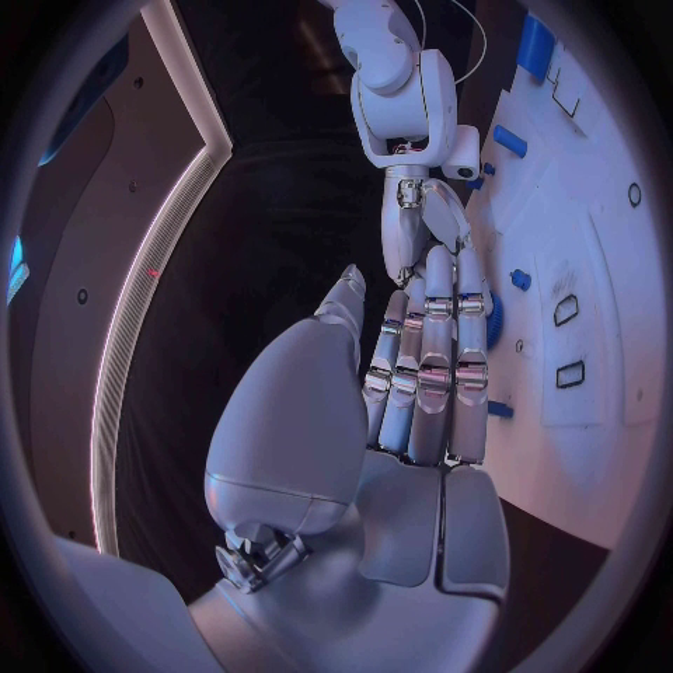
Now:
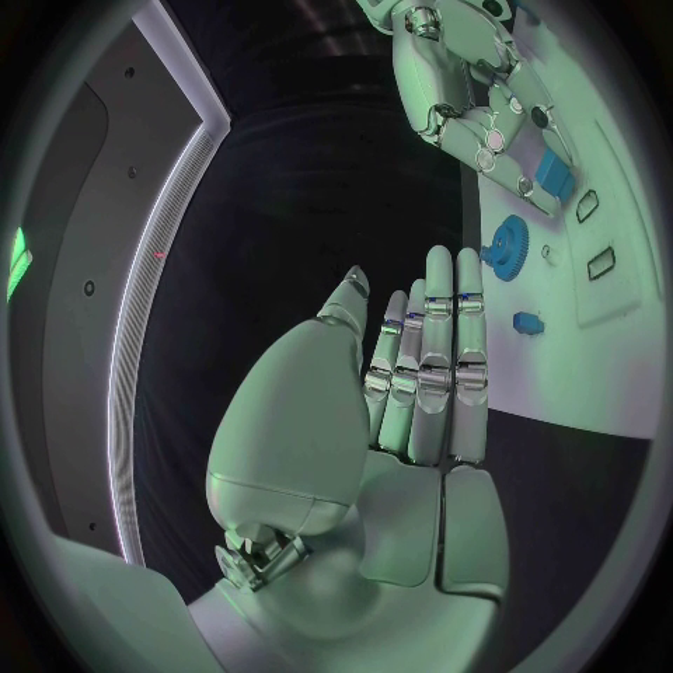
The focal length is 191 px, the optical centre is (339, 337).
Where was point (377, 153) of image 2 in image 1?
[371, 197]
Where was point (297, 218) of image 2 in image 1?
[289, 255]
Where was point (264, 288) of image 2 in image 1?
[253, 322]
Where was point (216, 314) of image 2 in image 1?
[205, 341]
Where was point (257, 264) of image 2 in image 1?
[247, 297]
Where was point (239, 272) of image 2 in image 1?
[229, 303]
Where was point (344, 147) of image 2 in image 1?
[339, 188]
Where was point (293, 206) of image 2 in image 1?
[286, 244]
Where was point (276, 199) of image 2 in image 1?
[271, 234]
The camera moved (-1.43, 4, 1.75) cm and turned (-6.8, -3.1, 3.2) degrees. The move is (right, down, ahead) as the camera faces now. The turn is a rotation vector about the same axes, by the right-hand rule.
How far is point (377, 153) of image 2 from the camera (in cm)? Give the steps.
In image 1: (371, 197)
Lens distortion: too large to triangulate
Estimated depth ≈ 66.7 cm
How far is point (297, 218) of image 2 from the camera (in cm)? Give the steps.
In image 1: (289, 255)
Lens distortion: too large to triangulate
Estimated depth ≈ 70.0 cm
